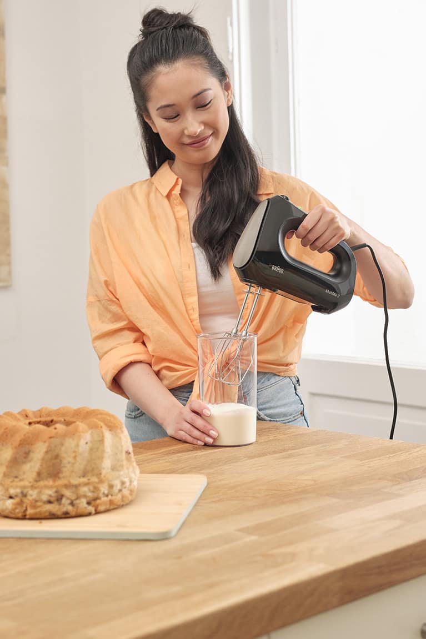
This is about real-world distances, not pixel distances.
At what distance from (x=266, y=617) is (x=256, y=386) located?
0.66 m

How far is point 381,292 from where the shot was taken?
1.55 m

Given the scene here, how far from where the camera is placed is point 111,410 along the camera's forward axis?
10.00ft

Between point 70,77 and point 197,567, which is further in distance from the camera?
point 70,77

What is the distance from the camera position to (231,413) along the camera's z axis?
1.21 m

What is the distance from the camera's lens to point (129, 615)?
23.1 inches

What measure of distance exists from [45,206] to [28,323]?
46cm

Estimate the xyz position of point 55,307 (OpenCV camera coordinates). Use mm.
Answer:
(-617, -48, 2949)

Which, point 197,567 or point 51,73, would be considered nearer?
point 197,567

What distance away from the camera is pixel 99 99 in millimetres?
2945

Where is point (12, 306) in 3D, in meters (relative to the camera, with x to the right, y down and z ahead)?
(-0.75, -0.05, 2.82)

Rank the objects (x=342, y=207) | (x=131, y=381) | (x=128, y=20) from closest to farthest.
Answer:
1. (x=131, y=381)
2. (x=342, y=207)
3. (x=128, y=20)

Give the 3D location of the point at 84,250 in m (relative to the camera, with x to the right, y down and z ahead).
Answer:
(-0.52, -0.28, 3.03)

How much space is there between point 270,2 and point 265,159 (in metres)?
0.50

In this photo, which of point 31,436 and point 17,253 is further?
point 17,253

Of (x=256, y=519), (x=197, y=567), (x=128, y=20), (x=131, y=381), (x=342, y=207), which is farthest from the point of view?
(x=128, y=20)

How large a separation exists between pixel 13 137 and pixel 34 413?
2068 millimetres

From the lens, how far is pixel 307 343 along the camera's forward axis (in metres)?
2.43

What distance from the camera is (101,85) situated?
293cm

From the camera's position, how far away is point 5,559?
0.73m

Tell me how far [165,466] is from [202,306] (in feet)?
1.73

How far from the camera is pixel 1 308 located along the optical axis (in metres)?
2.78

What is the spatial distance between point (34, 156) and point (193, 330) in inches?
63.5
